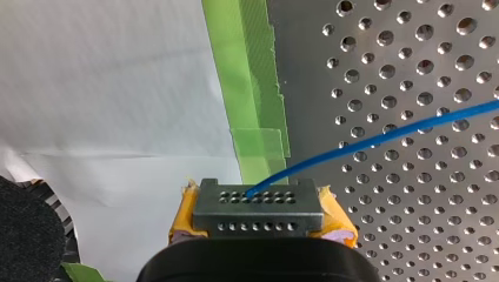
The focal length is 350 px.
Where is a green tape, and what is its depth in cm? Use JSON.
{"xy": [239, 28], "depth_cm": 22.2}
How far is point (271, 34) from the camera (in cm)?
21.8
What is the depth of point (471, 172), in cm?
23.4
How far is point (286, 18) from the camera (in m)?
0.21
